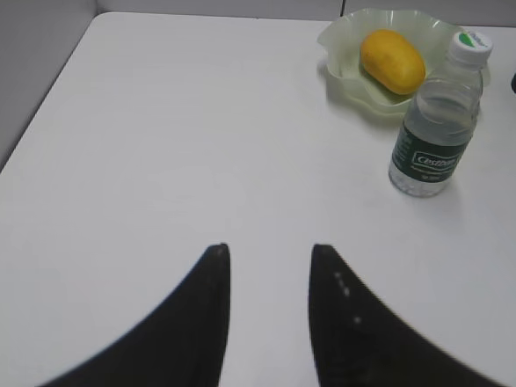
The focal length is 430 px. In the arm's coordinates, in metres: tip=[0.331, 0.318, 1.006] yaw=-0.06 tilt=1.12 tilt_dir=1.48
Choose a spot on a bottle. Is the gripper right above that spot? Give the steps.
Bottle: at (435, 127)
Where the gripper would land: below the picture
Gap right in the picture ≈ 0.161 m
Gap up in the picture ≈ 0.230 m
Picture right, in the arm's axes = (cos(yaw), sin(yaw)) = (cos(-0.06), sin(-0.06)) = (0.998, -0.060)
Picture up, in the arm's axes = (-sin(yaw), cos(yaw)) = (0.060, 0.998)
Move = gap right × picture right + gap up × picture up = 0.161 × (0.998, -0.060) + 0.230 × (0.060, 0.998) = (0.174, 0.220) m
New position = tip + move = (0.331, 0.318) + (0.174, 0.220) = (0.505, 0.538) m
Distance to move = √(0.174² + 0.220²) = 0.280 m
Lined up (within 0.02 m)? 0.280 ≥ 0.02, so no
